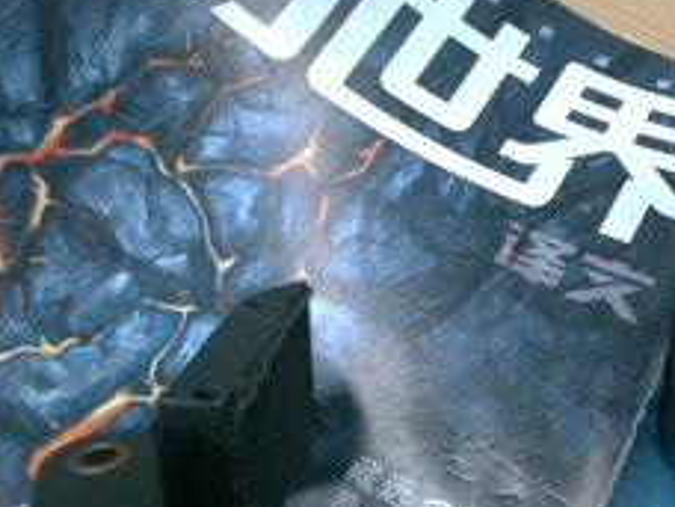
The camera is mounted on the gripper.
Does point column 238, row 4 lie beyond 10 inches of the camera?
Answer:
No.
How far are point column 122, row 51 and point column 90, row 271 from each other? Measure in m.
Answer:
The distance of point column 122, row 51 from point column 90, row 271 is about 0.053 metres.
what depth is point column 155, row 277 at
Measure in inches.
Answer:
The distance between the lens and point column 155, row 277 is 5.3 inches.
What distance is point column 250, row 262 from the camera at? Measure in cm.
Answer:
The camera is separated from point column 250, row 262 by 13.2 centimetres.
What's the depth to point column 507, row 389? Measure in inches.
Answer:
Relative to the camera, point column 507, row 389 sits at a depth of 4.0 inches.
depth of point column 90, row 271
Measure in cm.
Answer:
Seen from the camera, point column 90, row 271 lies at a depth of 13.8 centimetres.
